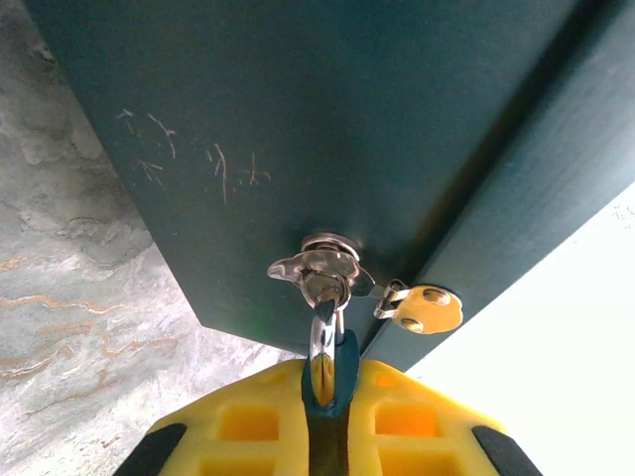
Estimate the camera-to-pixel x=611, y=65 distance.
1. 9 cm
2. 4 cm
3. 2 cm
2
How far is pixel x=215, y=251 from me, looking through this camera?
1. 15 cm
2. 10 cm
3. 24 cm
2
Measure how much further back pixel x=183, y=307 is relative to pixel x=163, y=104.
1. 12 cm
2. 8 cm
1
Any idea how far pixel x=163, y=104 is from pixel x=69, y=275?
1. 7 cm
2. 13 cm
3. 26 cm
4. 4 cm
1
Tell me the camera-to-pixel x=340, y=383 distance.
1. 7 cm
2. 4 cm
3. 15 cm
1
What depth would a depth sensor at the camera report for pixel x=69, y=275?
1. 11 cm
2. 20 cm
1
